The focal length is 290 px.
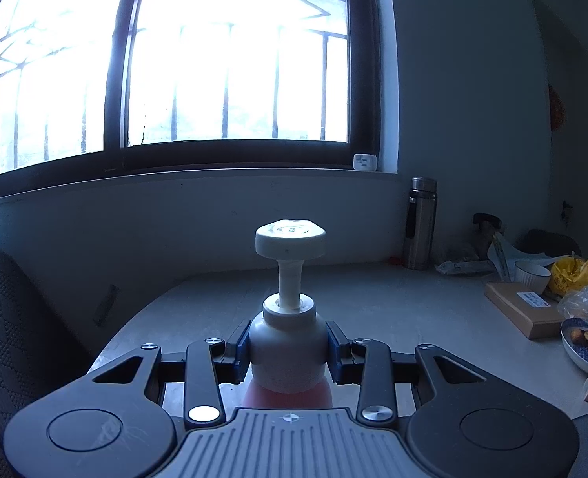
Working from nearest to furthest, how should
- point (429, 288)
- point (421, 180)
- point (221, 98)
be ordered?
point (429, 288) < point (421, 180) < point (221, 98)

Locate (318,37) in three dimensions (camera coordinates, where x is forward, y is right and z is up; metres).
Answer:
(0.844, 0.083, 0.701)

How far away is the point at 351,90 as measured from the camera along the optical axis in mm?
865

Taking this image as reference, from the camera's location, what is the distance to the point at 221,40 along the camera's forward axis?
784 millimetres

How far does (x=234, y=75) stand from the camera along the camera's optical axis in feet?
2.71

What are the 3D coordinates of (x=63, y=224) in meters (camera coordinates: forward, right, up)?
(0.642, -0.650, 0.053)

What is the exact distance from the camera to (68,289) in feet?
2.25

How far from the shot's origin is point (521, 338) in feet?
1.40

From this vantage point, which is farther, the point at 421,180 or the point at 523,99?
the point at 523,99

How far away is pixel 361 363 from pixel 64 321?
3.251ft

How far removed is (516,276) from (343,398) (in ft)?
2.06

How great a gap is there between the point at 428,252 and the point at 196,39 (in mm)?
987

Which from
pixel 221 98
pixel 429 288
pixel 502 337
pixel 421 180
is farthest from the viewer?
pixel 221 98

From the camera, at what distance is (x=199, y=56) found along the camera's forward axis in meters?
0.78

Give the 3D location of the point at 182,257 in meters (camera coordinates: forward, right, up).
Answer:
(0.748, -0.298, -0.047)

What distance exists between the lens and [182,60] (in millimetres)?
773

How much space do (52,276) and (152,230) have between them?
0.38m

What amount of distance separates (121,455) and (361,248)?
2.761 ft

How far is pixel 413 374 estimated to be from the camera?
87 mm

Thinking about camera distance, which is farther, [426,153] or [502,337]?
[426,153]

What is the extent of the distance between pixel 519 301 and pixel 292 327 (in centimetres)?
64.7

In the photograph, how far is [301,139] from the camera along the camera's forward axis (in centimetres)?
89.2
